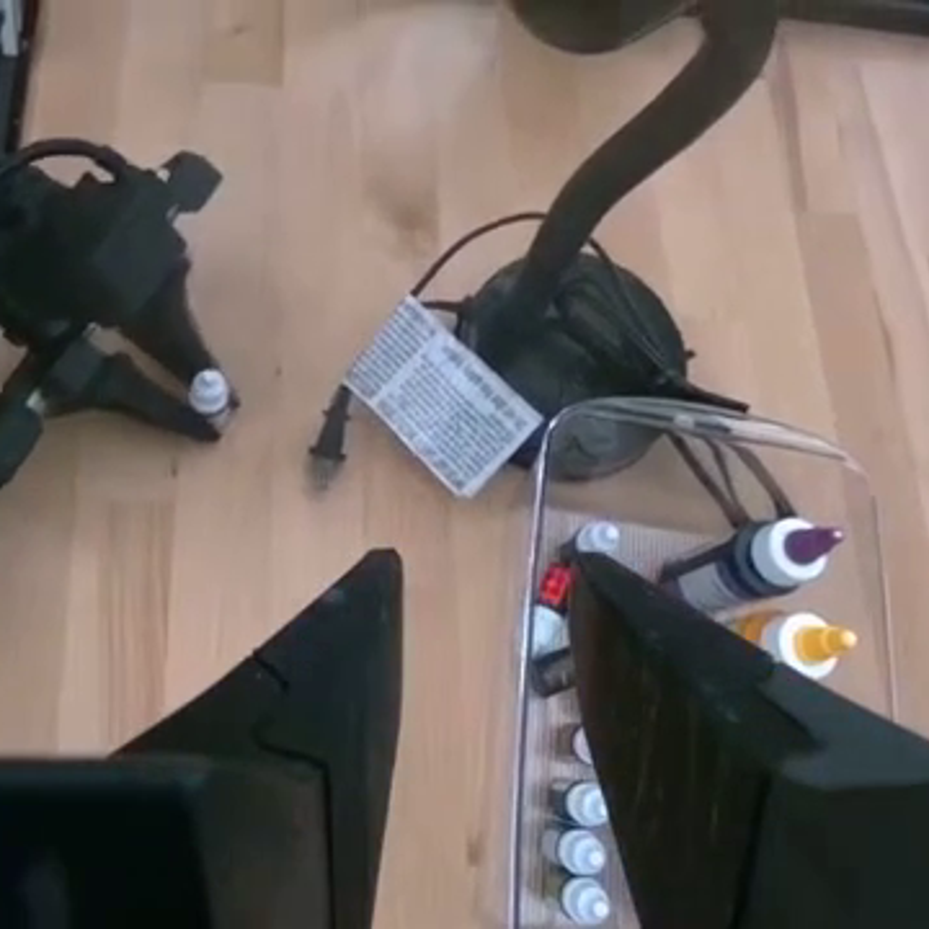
- How far am I from the white cap at (579, 814), measured at the fingertips? (in inches) Format: JSON
- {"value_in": 11.8}
- Estimate how much forward motion is left before the fingertips draw level with the bottle at (752, 569). (in inches) Format: JSON
- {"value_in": 9.3}
- Which side would I find the bottle at (752, 569) on relative to my fingers, left or right? Format: JSON
- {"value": "right"}
